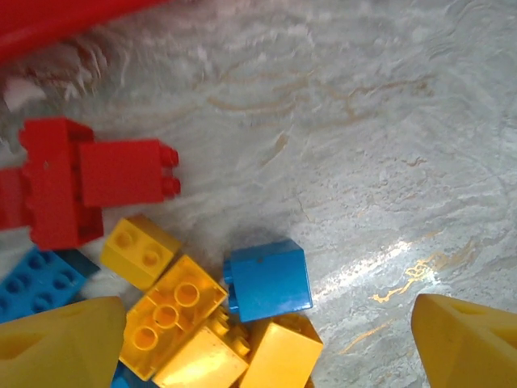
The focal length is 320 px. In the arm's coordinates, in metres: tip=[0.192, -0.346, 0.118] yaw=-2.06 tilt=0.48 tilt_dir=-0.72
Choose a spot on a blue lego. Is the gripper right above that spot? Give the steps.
Blue lego: at (266, 278)
Where the gripper would land: (250, 266)
Offset right in the picture ~ 0.008 m
Offset up in the picture ~ -0.006 m
Picture right, in the arm's axes = (cos(yaw), sin(yaw)) = (cos(-2.06), sin(-2.06)) = (-0.470, -0.883)
Picture up, in the arm's axes = (-sin(yaw), cos(yaw)) = (0.883, -0.470)
Move = offset right * picture right + offset up * picture up = 0.008 * (-0.470, -0.883) + (-0.006) * (0.883, -0.470) = (-0.009, -0.004) m
New position = tip + move = (0.192, -0.346) + (-0.009, -0.004) = (0.183, -0.350) m
Length of the move = sqrt((-0.009)**2 + (-0.004)**2) = 0.010 m
Lined up (within 0.02 m)? 0.010 < 0.02, so yes
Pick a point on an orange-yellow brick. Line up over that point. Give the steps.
Orange-yellow brick: at (139, 250)
Where the gripper would land: (250, 266)
Offset right in the picture ~ -0.056 m
Offset up in the picture ~ 0.009 m
Picture right, in the arm's axes = (cos(yaw), sin(yaw)) = (cos(-2.06), sin(-2.06)) = (-0.470, -0.883)
Picture up, in the arm's axes = (-sin(yaw), cos(yaw)) = (0.883, -0.470)
Move = offset right * picture right + offset up * picture up = -0.056 * (-0.470, -0.883) + 0.009 * (0.883, -0.470) = (0.034, 0.045) m
New position = tip + move = (0.192, -0.346) + (0.034, 0.045) = (0.226, -0.301) m
Length of the move = sqrt(0.034**2 + 0.045**2) = 0.056 m
Already lined up (within 0.02 m)? 0.056 >= 0.02, so no
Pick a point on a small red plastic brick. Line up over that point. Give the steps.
Small red plastic brick: at (123, 173)
Where the gripper would land: (250, 266)
Offset right in the picture ~ -0.062 m
Offset up in the picture ~ 0.047 m
Picture right, in the arm's axes = (cos(yaw), sin(yaw)) = (cos(-2.06), sin(-2.06)) = (-0.470, -0.883)
Picture up, in the arm's axes = (-sin(yaw), cos(yaw)) = (0.883, -0.470)
Move = offset right * picture right + offset up * picture up = -0.062 * (-0.470, -0.883) + 0.047 * (0.883, -0.470) = (0.071, 0.033) m
New position = tip + move = (0.192, -0.346) + (0.071, 0.033) = (0.263, -0.313) m
Length of the move = sqrt(0.071**2 + 0.033**2) = 0.078 m
Already lined up (within 0.02 m)? 0.078 >= 0.02, so no
